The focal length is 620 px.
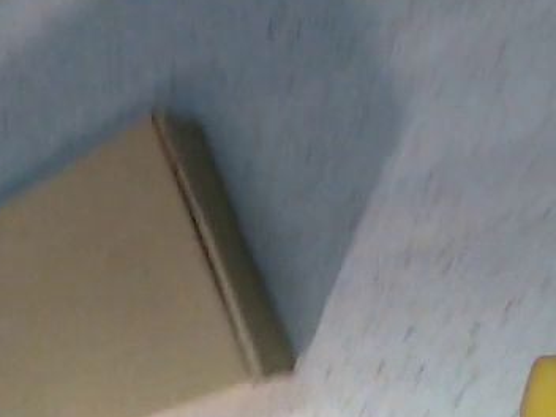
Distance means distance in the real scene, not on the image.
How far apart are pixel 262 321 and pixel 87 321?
3.62 inches

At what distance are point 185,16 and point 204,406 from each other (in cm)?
21.7

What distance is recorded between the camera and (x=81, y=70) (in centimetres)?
37.0

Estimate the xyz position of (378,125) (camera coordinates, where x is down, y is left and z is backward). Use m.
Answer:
(-0.040, -0.047, -0.302)

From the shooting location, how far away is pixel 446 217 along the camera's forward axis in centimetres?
29.1

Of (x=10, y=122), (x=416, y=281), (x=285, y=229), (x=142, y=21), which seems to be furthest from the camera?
(x=10, y=122)

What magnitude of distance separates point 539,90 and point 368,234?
0.098 meters

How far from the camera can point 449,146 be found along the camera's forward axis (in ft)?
0.951

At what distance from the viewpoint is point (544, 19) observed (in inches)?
10.78

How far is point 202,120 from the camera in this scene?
338mm

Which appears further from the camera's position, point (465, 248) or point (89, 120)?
point (89, 120)

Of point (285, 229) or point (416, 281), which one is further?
point (285, 229)

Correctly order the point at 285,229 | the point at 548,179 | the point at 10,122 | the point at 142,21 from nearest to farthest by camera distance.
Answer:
the point at 548,179
the point at 285,229
the point at 142,21
the point at 10,122

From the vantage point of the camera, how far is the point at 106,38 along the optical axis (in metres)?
0.362

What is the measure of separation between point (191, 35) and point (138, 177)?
0.301 feet

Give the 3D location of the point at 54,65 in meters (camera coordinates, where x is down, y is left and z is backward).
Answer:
(-0.092, 0.143, -0.378)

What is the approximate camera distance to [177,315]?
0.297 m

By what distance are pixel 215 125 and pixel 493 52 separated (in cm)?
14.2

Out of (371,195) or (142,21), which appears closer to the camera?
(371,195)

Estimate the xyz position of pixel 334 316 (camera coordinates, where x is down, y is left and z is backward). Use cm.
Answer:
(5.2, -2.7, -31.3)

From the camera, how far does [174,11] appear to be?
0.344 m

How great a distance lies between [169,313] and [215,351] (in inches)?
1.14

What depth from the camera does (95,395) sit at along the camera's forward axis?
31.7cm
